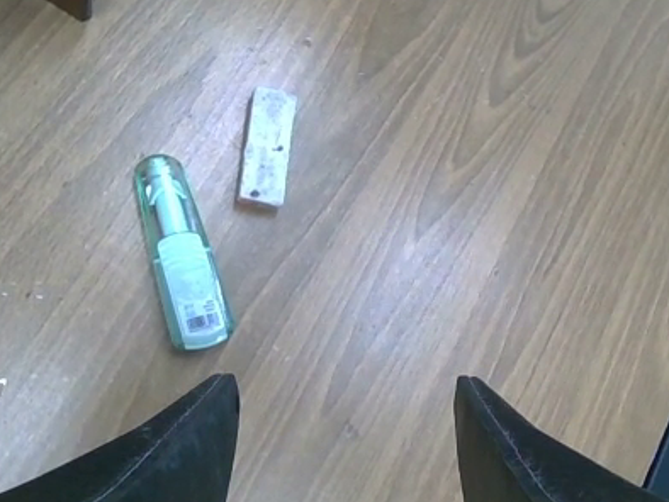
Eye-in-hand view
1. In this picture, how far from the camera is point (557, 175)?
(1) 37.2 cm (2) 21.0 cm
(1) 37.2 cm
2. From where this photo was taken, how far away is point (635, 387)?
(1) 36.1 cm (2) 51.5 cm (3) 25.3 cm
(1) 36.1 cm
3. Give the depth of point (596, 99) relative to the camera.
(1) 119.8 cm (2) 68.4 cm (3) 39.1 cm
(3) 39.1 cm
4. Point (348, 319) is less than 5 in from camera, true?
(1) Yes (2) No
(2) No
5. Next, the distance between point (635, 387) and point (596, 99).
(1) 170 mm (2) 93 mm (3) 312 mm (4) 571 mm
(1) 170 mm
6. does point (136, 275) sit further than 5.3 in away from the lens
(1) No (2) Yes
(2) Yes
